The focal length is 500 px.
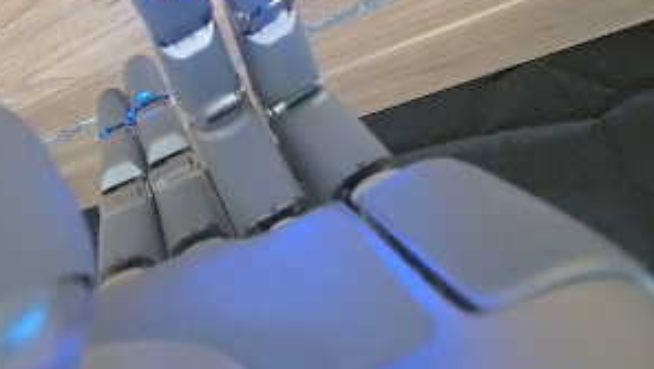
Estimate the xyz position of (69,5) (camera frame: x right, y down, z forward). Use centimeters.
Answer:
(-15.1, -9.8, 25.9)

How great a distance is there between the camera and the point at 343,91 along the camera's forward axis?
0.525m

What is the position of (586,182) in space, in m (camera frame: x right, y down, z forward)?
(0.239, -0.007, 0.573)

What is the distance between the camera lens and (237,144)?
0.374 ft

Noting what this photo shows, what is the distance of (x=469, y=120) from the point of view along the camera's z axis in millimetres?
606

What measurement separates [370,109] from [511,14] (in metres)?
0.184

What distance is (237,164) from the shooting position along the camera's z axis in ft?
0.367

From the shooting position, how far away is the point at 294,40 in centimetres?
11.9

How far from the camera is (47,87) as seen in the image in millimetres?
336

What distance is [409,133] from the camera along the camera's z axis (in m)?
0.618

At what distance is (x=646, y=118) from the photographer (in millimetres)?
573

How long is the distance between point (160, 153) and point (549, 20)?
0.455 m

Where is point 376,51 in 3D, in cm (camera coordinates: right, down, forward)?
(3.9, -10.9, 45.8)

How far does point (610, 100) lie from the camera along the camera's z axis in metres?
0.582
